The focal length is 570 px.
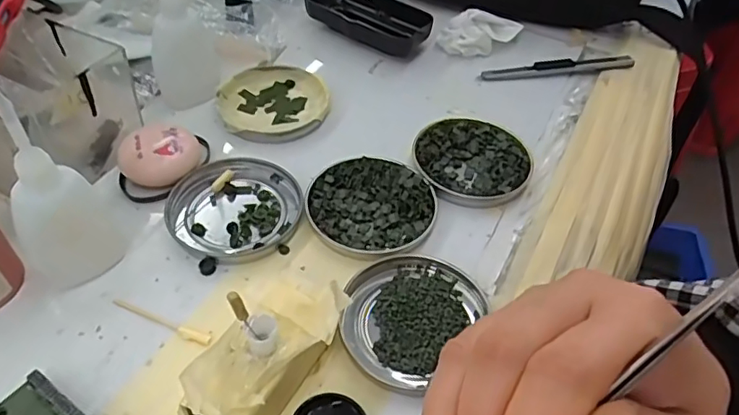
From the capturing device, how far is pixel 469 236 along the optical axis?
349 millimetres

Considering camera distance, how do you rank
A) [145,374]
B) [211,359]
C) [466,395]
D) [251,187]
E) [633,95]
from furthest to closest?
[633,95]
[251,187]
[145,374]
[211,359]
[466,395]

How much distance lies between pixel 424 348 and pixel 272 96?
0.23 meters

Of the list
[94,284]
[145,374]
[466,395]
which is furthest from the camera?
[94,284]

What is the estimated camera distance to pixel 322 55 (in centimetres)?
48.8

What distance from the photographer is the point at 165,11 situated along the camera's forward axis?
372 millimetres

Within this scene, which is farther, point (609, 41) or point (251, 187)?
point (609, 41)

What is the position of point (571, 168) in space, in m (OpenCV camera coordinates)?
(0.135, -0.026, 0.381)

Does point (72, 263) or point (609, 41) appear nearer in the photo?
point (72, 263)

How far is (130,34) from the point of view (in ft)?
1.53

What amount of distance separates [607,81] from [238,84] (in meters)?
0.29

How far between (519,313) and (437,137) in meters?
0.24

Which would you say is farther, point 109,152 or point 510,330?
point 109,152

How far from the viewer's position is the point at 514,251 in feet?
1.11

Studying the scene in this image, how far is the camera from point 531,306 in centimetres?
17.3

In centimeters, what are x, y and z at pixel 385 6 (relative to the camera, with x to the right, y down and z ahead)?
(1.4, -17.5, 49.6)

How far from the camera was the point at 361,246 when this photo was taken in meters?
0.33

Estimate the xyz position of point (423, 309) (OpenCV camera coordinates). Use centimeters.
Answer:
(2.8, 5.4, 30.1)

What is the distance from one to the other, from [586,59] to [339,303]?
1.120ft

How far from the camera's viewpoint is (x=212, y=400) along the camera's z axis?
0.23 m

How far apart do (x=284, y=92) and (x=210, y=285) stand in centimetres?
17.9

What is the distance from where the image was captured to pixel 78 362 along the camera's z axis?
0.28 metres

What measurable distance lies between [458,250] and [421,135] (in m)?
0.09
